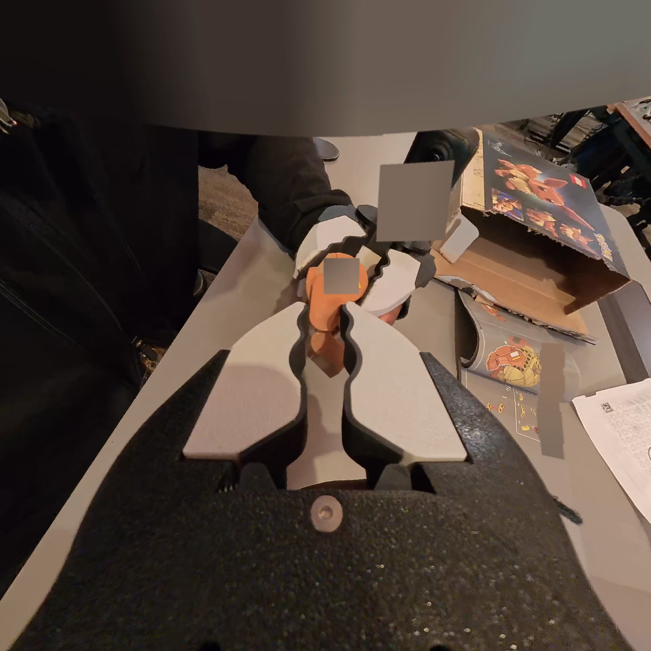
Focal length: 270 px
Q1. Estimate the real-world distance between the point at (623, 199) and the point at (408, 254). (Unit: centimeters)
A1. That's roughly 302.8cm.

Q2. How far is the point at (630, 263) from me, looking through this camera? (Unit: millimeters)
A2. The depth is 560mm.

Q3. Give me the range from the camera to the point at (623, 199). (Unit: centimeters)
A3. Roughly 208.6cm from the viewpoint.

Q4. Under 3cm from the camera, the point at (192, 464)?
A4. no

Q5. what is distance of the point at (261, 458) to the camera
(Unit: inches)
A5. It's roughly 2.6in from the lens.

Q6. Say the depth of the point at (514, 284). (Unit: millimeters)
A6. 428mm.

